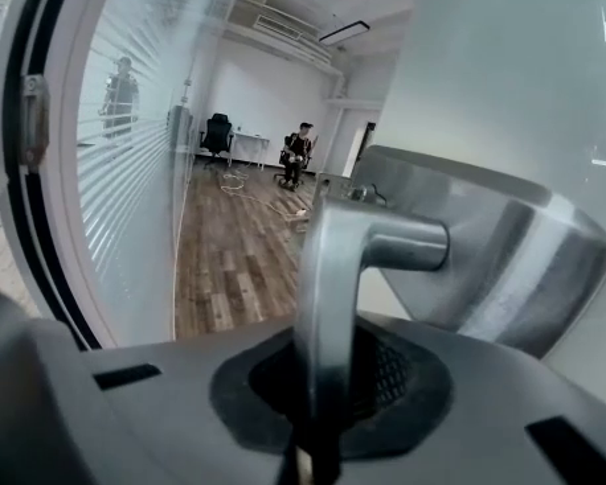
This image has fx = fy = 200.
How far back from the lens is the spot at (261, 231)? Answer in feet. Use a full sentence.
Answer: The range from the camera to the spot at (261, 231) is 7.2 feet.
How far apart are the spot at (261, 231) and the spot at (286, 286) in real space, point to point? Answer in feet. Use a full sentence.
Answer: From the spot at (261, 231) to the spot at (286, 286) it is 2.7 feet.
How far is the spot at (353, 128) away from the spot at (220, 78)? Answer in feet. Use a full sentence.
Answer: distance from the spot at (353, 128) to the spot at (220, 78) is roughly 11.1 feet
